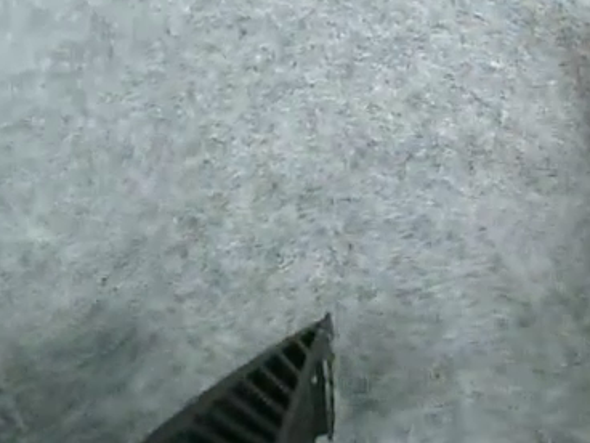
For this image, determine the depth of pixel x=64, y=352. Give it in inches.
approximately 7.6 in
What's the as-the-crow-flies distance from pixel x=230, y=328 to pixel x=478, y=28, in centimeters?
approximately 16.7 cm
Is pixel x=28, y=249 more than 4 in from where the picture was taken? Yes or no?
yes
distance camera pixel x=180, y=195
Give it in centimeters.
approximately 22.7 cm
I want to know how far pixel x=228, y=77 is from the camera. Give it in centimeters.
approximately 25.9 cm
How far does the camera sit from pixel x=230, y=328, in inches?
approximately 7.9 in
